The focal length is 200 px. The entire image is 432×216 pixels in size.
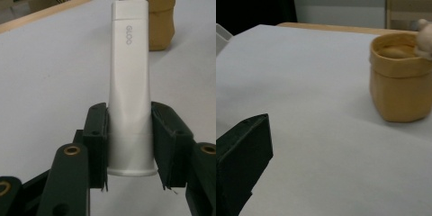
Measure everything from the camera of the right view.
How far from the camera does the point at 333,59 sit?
37.1 centimetres

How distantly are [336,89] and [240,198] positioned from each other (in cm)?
23.5

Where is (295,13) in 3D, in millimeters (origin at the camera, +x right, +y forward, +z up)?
(-220, 1577, 748)

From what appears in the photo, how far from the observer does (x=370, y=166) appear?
18.1cm

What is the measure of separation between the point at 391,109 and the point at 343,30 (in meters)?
0.411

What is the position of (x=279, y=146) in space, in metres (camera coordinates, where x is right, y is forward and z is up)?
(-0.049, 0.225, -0.043)

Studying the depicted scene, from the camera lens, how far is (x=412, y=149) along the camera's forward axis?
18.6cm

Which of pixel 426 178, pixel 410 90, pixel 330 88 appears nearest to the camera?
pixel 426 178

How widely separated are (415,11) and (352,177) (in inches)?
56.07

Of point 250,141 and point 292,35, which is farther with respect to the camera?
point 292,35

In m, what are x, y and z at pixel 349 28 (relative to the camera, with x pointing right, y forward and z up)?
(0.075, 0.556, 0.229)

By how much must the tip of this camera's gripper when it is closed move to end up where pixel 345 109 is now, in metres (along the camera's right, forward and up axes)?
(0.008, 0.142, 0.005)

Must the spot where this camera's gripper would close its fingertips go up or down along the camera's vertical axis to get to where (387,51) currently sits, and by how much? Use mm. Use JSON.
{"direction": "up", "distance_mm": 76}

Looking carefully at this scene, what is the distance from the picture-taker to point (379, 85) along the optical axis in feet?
0.666

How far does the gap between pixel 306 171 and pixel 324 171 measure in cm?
1.8

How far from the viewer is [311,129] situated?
236mm

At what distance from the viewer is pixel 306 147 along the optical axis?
0.216 metres

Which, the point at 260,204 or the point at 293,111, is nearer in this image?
the point at 260,204

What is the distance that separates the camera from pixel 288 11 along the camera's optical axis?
5.001 feet

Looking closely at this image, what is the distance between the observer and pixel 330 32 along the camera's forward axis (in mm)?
491

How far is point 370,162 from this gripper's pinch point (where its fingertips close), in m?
0.091

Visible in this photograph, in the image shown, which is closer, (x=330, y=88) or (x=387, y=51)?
(x=387, y=51)

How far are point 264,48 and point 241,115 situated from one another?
0.255m

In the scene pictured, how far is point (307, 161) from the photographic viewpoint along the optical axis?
7.93 inches

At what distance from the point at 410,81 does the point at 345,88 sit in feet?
0.389

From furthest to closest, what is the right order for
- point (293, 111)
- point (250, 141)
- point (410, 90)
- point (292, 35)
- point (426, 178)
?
point (292, 35) > point (293, 111) > point (410, 90) > point (426, 178) > point (250, 141)

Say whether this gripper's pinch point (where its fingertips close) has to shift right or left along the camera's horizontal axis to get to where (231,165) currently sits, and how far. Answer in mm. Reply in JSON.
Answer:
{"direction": "left", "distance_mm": 50}
